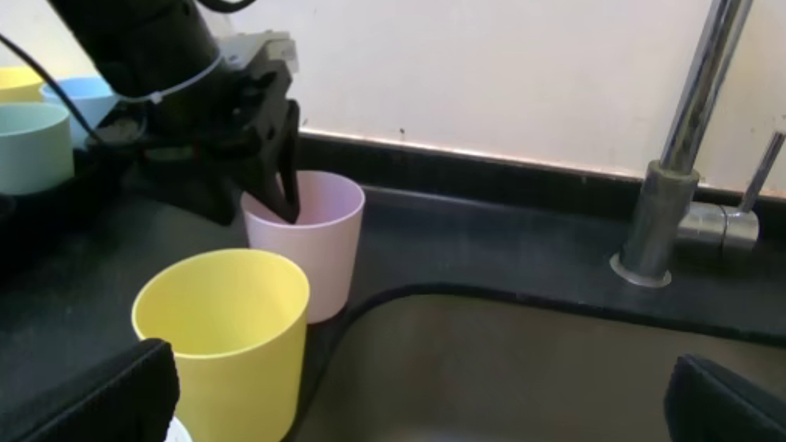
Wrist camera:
**fingertips—the yellow cup at (220, 304) distance? No need to be exact.**
That's about 20 centimetres.

**For alignment with the pink cup at (317, 241), would you move the gripper left or right?**
I'm going with left.

**The faucet: left or right of the hand?**
Right!

**Approach-axis distance from fingertips to the faucet, please. No need to be exact.**
About 26 centimetres.

**From where this photo was taken, how far away is the pink cup at (317, 241)? No need to be exact.**
The pink cup at (317, 241) sits about 30 centimetres away.

